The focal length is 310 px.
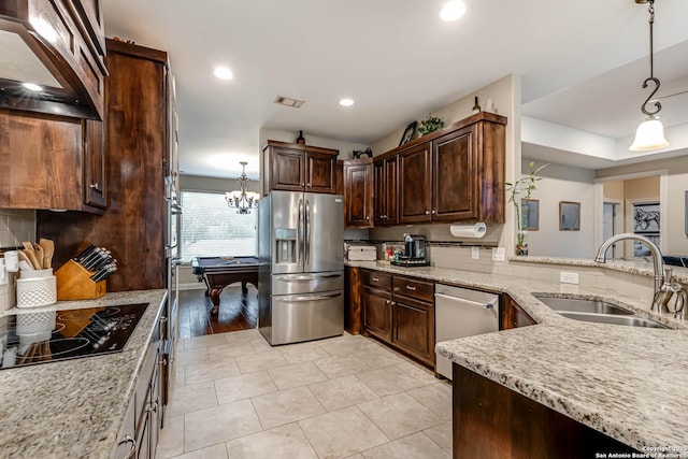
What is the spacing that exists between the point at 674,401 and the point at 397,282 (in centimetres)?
259

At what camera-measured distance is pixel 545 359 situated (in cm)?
89

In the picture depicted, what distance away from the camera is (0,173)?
1355 millimetres

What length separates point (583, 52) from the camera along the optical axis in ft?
8.07

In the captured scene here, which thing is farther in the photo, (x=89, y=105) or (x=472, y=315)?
(x=472, y=315)

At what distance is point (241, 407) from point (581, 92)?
4.43m

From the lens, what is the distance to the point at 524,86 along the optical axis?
3021mm

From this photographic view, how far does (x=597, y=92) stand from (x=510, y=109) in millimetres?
1406

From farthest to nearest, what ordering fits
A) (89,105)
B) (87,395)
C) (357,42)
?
1. (357,42)
2. (89,105)
3. (87,395)

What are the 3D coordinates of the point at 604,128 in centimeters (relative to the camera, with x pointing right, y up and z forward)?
(375, 145, 449)

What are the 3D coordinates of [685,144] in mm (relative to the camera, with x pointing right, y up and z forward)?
(4709, 1172, 4312)

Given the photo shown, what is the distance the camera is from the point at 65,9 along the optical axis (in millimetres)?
891

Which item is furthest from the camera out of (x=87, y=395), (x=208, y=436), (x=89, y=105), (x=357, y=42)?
(x=357, y=42)

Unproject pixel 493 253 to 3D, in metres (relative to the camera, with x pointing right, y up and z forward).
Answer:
(1.41, -0.22, 2.93)

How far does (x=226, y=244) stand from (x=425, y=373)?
6416mm

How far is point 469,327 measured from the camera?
245 centimetres

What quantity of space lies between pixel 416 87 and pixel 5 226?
316 centimetres

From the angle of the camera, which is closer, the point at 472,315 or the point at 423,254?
the point at 472,315

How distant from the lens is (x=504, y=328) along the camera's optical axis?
7.11 ft

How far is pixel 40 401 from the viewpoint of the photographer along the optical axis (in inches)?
28.7

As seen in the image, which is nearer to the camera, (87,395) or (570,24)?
(87,395)

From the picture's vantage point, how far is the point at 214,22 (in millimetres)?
2125

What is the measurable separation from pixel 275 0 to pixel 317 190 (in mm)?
2317
